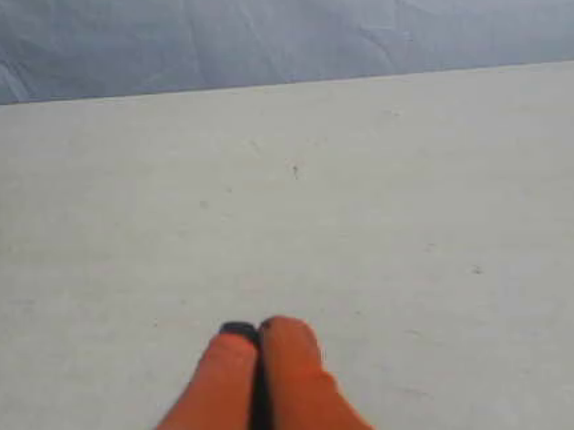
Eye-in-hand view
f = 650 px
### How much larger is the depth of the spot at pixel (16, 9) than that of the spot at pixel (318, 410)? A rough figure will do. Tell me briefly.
About 0.73 meters further away.

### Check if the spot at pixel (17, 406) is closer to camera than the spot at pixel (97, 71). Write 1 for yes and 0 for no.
1

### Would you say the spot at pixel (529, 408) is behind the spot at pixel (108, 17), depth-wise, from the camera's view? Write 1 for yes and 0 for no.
0

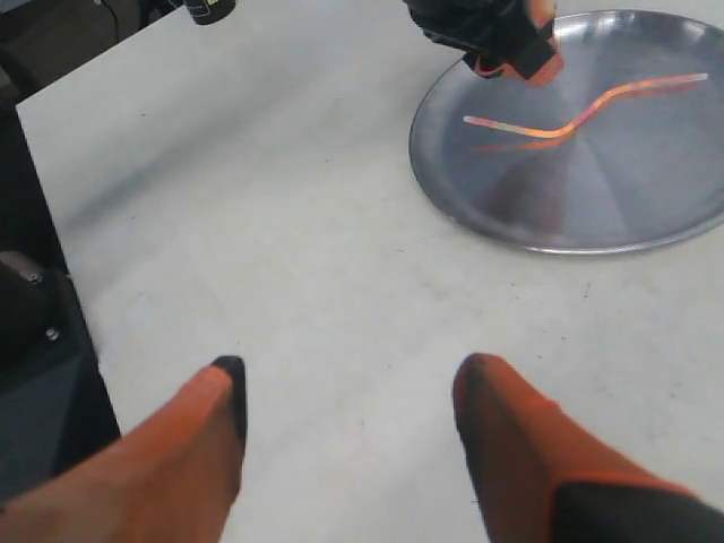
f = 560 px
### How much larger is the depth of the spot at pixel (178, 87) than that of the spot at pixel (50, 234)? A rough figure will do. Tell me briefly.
About 0.11 meters further away.

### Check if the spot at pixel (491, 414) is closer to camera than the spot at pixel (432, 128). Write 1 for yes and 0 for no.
1

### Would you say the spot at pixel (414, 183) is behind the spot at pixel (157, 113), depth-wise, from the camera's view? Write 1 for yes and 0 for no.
0

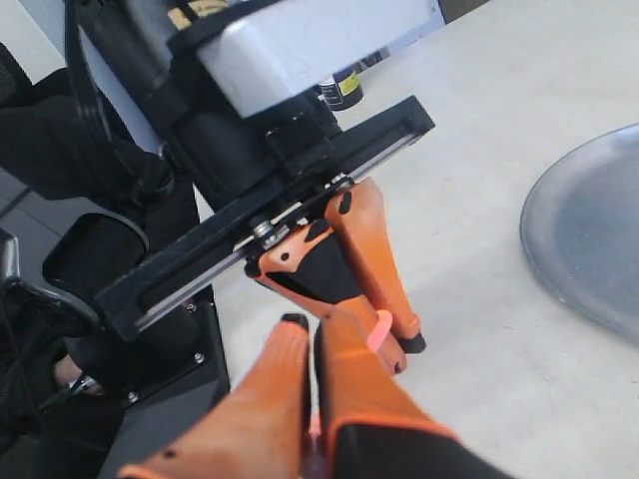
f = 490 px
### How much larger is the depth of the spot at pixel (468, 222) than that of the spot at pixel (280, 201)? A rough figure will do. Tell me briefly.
About 0.29 meters further away.

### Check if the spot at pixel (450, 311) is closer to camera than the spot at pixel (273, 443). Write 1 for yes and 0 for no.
0

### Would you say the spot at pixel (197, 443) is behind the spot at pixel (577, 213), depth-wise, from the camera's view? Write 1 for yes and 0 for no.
0

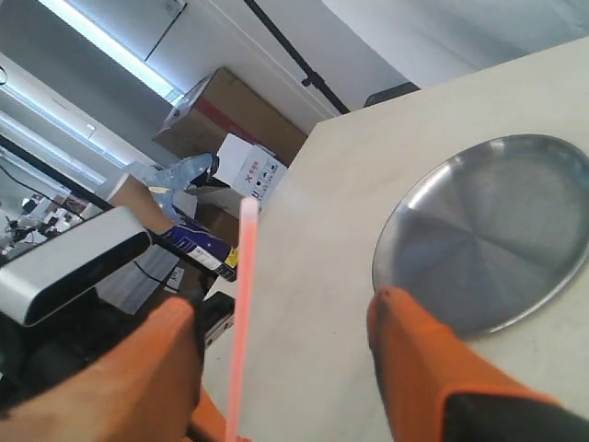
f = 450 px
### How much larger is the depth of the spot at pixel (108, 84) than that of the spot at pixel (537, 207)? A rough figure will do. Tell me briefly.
About 2.71 meters further away.

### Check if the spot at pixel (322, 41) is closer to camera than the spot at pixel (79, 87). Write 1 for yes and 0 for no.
1

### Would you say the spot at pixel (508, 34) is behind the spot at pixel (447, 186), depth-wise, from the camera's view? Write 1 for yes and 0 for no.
1

